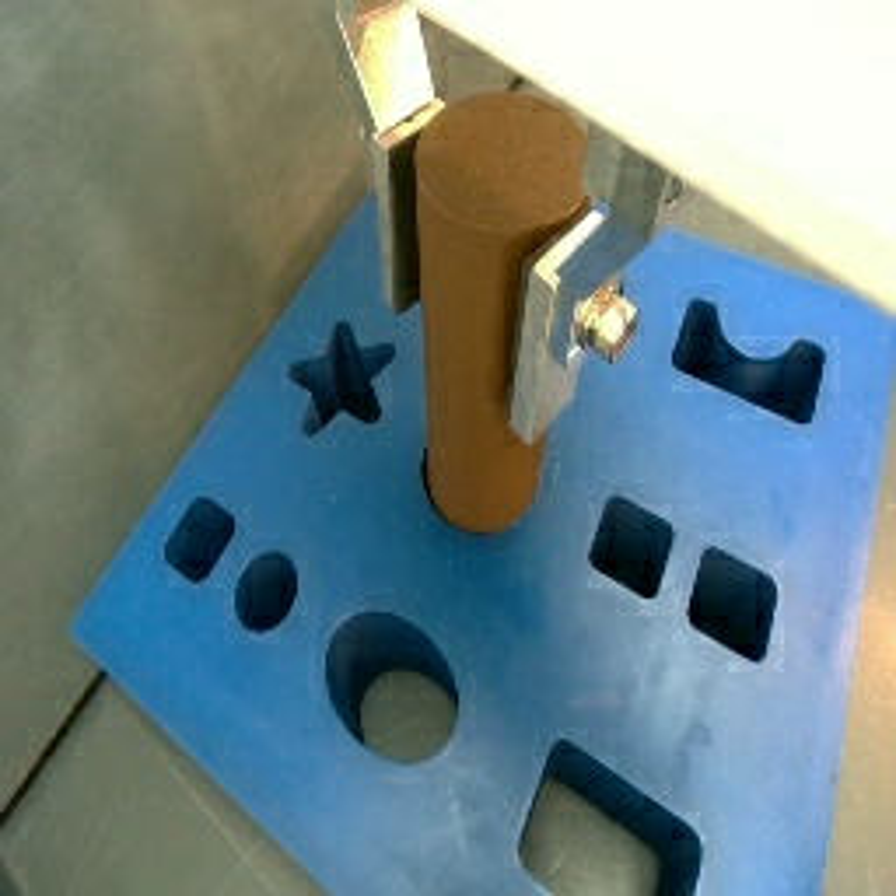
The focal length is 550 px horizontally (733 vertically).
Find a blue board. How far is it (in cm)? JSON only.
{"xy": [684, 666], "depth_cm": 16.4}
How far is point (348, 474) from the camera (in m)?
0.205
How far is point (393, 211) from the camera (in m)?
0.141
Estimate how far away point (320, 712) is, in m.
0.170
